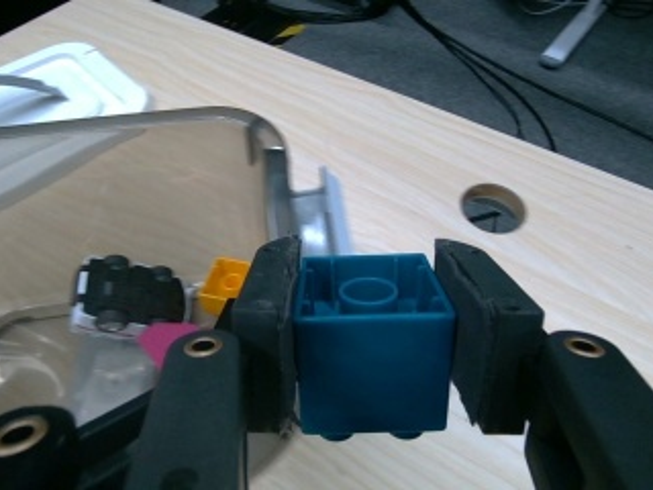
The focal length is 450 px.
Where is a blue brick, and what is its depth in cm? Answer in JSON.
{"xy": [374, 311], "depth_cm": 8.7}
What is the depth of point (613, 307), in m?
0.29
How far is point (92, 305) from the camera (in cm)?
23.7
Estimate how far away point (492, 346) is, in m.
0.07
